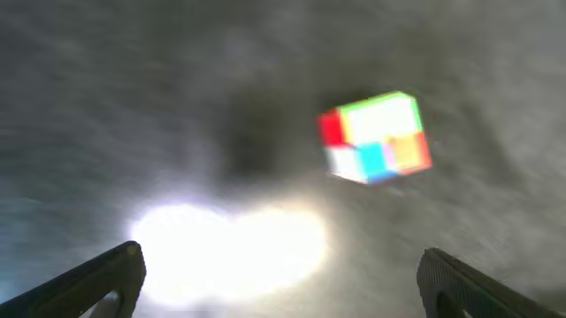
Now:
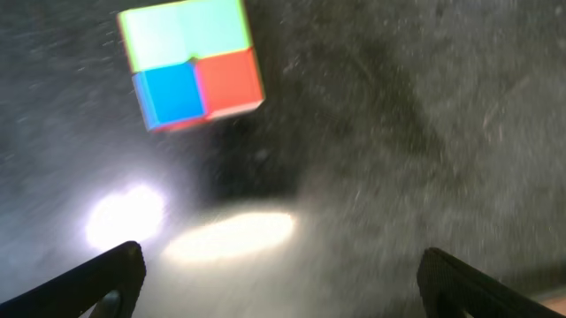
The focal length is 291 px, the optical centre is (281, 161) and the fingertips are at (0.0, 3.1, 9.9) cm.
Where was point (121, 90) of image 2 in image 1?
[315, 156]
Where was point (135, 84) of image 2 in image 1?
[327, 152]
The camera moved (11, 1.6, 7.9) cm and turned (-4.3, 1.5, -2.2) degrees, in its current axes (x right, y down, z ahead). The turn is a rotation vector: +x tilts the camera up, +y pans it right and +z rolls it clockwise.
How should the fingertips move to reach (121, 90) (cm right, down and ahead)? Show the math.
In image 1: (315, 156)
Lens distortion: small
With the camera's turn undone = (315, 156) rotated by (4.3, -1.5, 2.2) degrees = (308, 135)
Shift in x = 308 − 121 = 187 px
Pixels from centre = 308 − 281 = 27 px
Depth = (focal length × move right − pixels from centre × move ahead) / shift = (291 × 11 − 27 × 7.9) / 187 = (3201 − 213.3) / 187 = 2987.7 / 187 = 16.0 cm
Right of the camera = (x − centre x) × depth / focal length = (121 − 281) × 16.0 / 291 = -8.8 cm
Down from the camera = (y − centre y) × depth / focal length = (90 − 161) × 16.0 / 291 = -3.9 cm
Offset = (right, down, depth) − fingertips = (-8.8, -3.9, 16.0) − (0.0, 3.1, 9.9) = (-8.8, -7.0, 6.1) cm
Would closing now pinch that exact spot? no
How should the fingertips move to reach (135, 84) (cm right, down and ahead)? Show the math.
In image 1: (327, 152)
Lens distortion: small
With the camera's turn undone = (327, 152) rotated by (4.3, -1.5, 2.2) degrees = (320, 132)
Shift in x = 320 − 135 = 185 px
Pixels from centre = 320 − 281 = 39 px
Depth = (focal length × move right − pixels from centre × move ahead) / shift = (291 × 11 − 39 × 7.9) / 185 = (3201 − 308.1) / 185 = 2892.9 / 185 = 15.6 cm
Right of the camera = (x − centre x) × depth / focal length = (135 − 281) × 15.6 / 291 = -7.8 cm
Down from the camera = (y − centre y) × depth / focal length = (84 − 161) × 15.6 / 291 = -4.1 cm
Offset = (right, down, depth) − fingertips = (-7.8, -4.1, 15.6) − (0.0, 3.1, 9.9) = (-7.8, -7.2, 5.7) cm
Would closing now pinch that exact spot? no
